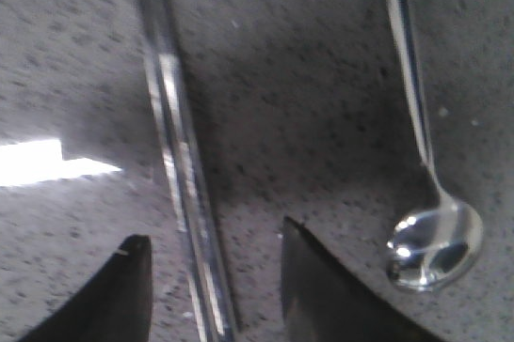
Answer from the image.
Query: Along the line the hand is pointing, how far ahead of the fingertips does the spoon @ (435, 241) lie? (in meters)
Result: 0.053
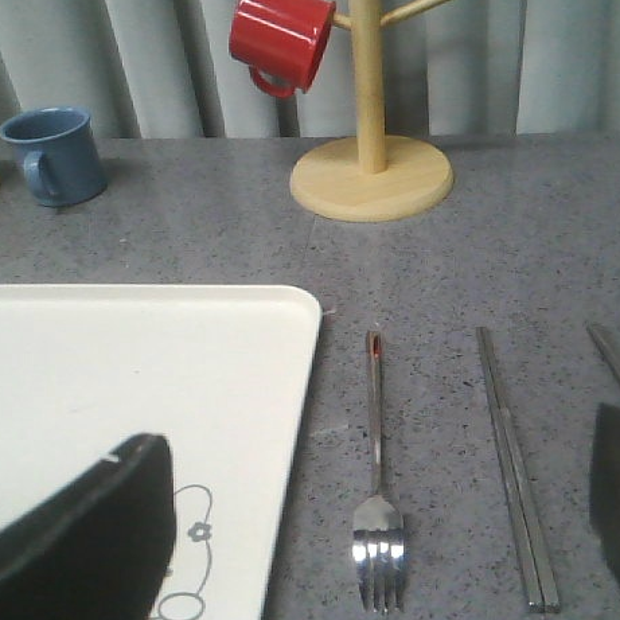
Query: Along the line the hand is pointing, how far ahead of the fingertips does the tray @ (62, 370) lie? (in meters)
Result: 0.280
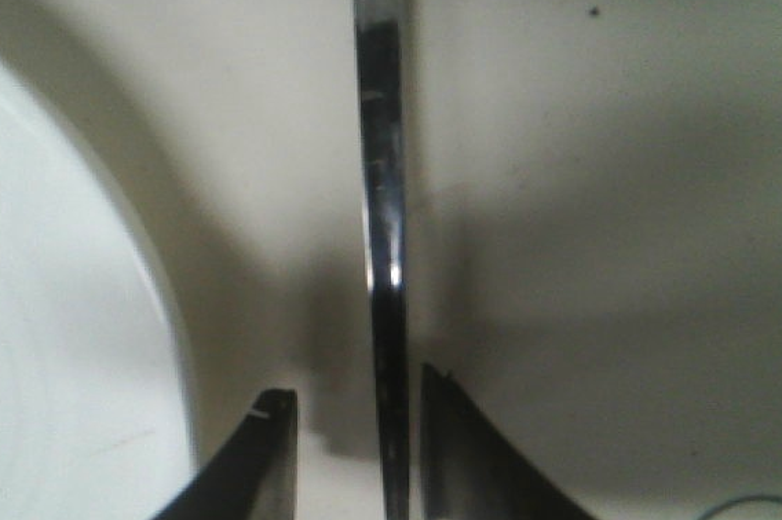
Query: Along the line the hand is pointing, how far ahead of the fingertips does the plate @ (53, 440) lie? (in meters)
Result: 0.024
